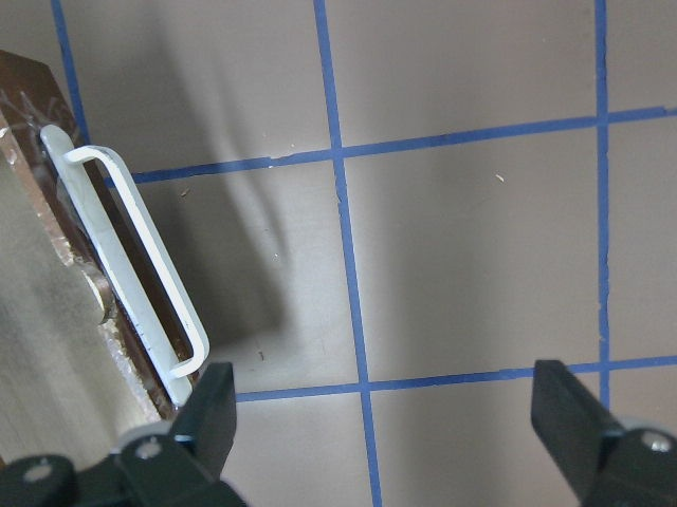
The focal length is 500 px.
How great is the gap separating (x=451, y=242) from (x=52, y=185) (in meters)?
0.310

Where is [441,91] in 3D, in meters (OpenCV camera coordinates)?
(0.079, -0.134, 0.412)

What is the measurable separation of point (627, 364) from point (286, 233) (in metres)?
0.341

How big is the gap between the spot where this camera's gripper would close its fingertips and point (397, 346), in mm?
320

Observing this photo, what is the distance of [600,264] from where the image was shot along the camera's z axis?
0.439m

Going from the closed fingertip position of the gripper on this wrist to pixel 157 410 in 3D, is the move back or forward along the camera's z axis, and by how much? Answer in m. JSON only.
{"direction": "forward", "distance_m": 0.175}

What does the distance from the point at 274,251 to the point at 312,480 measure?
24.8cm

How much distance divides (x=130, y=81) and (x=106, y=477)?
0.409m

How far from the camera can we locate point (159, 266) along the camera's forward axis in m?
0.333

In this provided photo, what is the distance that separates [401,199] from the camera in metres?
0.437

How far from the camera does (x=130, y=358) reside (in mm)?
322

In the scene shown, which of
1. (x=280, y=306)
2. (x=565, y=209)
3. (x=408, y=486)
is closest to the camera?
(x=565, y=209)

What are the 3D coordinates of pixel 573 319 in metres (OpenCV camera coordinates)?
(0.208, 0.062, 0.454)

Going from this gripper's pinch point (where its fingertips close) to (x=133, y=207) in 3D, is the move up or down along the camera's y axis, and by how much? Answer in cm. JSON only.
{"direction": "up", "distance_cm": 6.8}

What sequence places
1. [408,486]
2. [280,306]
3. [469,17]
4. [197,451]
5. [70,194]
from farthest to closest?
[408,486] > [280,306] > [469,17] > [70,194] > [197,451]

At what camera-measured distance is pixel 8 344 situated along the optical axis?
38.7 centimetres

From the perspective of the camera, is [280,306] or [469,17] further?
[280,306]

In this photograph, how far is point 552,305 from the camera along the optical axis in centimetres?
45.2

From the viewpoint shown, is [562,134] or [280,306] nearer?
[562,134]

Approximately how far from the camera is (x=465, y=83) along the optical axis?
409 millimetres

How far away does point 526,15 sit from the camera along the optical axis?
39.3 centimetres

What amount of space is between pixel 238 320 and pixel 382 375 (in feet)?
0.489

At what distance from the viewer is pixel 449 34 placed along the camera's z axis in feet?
1.314

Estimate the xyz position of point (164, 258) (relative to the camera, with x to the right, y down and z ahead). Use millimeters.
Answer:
(-124, 5, 337)

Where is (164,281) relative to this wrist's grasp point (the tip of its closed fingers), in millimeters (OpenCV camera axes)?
(-135, -18, 175)

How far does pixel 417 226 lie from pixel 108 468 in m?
0.366

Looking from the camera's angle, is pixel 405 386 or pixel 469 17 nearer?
pixel 469 17
